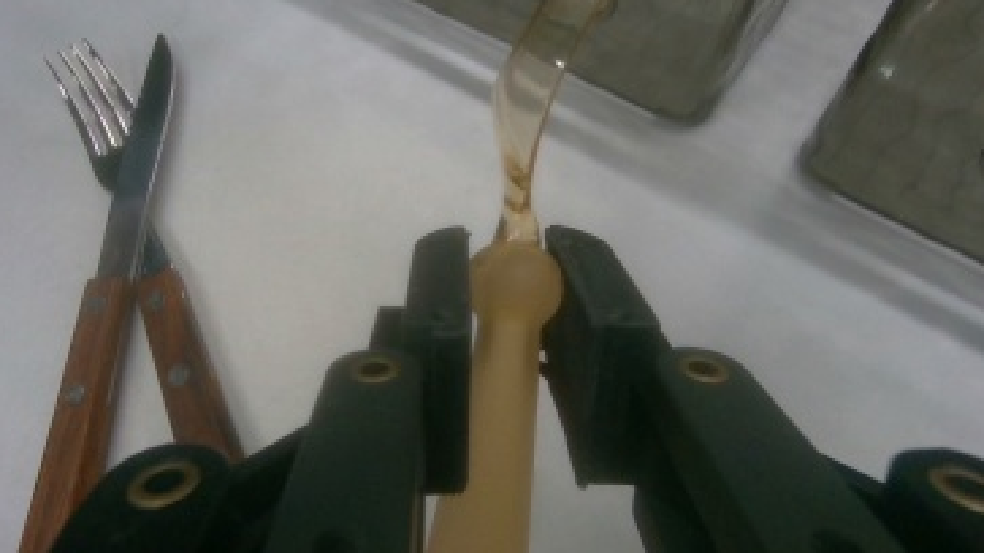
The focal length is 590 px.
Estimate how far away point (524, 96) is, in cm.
13.0
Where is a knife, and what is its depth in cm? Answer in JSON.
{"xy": [74, 456], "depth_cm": 15.9}
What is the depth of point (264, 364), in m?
0.17
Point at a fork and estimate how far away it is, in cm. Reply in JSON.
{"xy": [101, 104], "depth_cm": 23.2}
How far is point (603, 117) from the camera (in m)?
0.20
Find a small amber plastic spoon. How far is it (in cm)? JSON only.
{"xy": [481, 524], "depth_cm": 7.3}
